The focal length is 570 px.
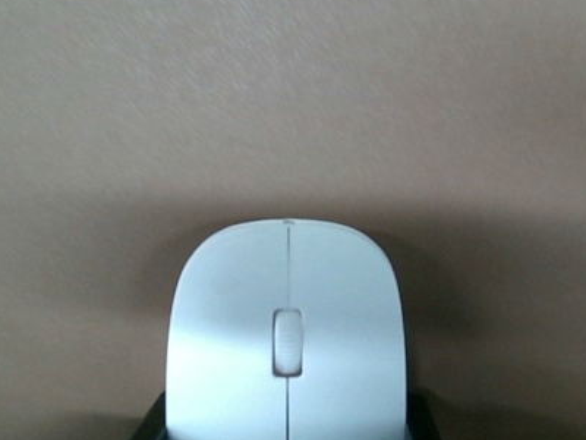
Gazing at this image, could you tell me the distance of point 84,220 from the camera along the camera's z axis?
0.154 meters

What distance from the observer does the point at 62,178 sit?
152 millimetres

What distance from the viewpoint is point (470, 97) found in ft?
0.480

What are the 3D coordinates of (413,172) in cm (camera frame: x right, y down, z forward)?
(3.2, -1.3, 15.0)

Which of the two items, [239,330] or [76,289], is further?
[76,289]

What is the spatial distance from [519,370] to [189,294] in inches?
3.70

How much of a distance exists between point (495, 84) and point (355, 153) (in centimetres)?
4.1

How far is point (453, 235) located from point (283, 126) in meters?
0.054

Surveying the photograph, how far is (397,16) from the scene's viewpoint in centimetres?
14.4

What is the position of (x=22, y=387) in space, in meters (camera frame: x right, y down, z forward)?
(-0.074, 0.046, 0.161)

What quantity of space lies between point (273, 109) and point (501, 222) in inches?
2.70

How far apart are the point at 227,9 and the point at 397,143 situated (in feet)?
0.183

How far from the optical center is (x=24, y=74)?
14.8 cm

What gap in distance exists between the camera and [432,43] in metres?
0.145

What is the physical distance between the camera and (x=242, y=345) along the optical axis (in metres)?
0.136

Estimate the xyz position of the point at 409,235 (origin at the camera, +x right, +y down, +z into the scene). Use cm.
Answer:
(3.2, 0.4, 15.2)

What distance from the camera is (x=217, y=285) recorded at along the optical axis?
13.8cm

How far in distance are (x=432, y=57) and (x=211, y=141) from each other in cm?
6.2

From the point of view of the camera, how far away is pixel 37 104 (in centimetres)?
14.9
